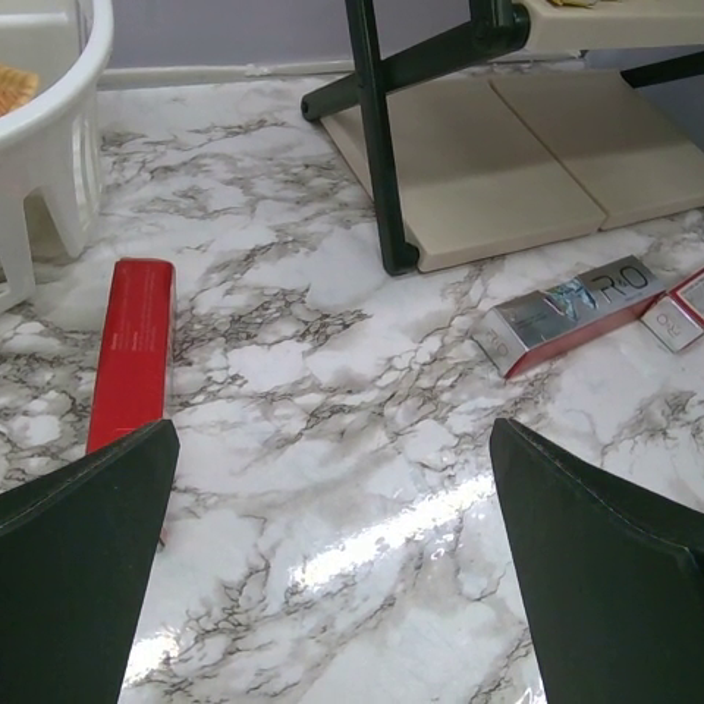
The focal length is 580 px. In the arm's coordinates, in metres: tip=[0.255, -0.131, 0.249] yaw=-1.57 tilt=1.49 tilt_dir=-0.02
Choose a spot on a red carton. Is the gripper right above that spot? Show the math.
Red carton: pixel (129, 402)
Going straight down, the gripper lands at: (253, 615)
Error right in the picture ≈ -0.087 m
Error up in the picture ≈ 0.104 m
Picture right, in the arm's axes = (cos(yaw), sin(yaw)) = (cos(-1.57), sin(-1.57)) = (0.001, -1.000)
Picture up, in the arm's axes = (-sin(yaw), cos(yaw)) = (1.000, 0.001)
Move = error right · picture right + error up · picture up = -0.087 · (0.001, -1.000) + 0.104 · (1.000, 0.001) = (0.104, 0.087) m
New position = tip + move = (0.255, -0.131) + (0.104, 0.087) = (0.359, -0.044) m
Length of the move = √(0.104² + 0.087²) = 0.136 m
Lined up (within 0.02 m)? 0.136 ≥ 0.02, so no
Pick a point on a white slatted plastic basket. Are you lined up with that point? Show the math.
White slatted plastic basket: pixel (37, 153)
Going straight down, the gripper lands at: (253, 615)
Error right in the picture ≈ -0.153 m
Error up in the picture ≈ 0.209 m
Picture right, in the arm's axes = (cos(yaw), sin(yaw)) = (cos(-1.57), sin(-1.57)) = (0.001, -1.000)
Picture up, in the arm's axes = (-sin(yaw), cos(yaw)) = (1.000, 0.001)
Move = error right · picture right + error up · picture up = -0.153 · (0.001, -1.000) + 0.209 · (1.000, 0.001) = (0.209, 0.153) m
New position = tip + move = (0.255, -0.131) + (0.209, 0.153) = (0.464, 0.022) m
Length of the move = √(0.209² + 0.153²) = 0.259 m
Lined up (within 0.02 m)? 0.259 ≥ 0.02, so no
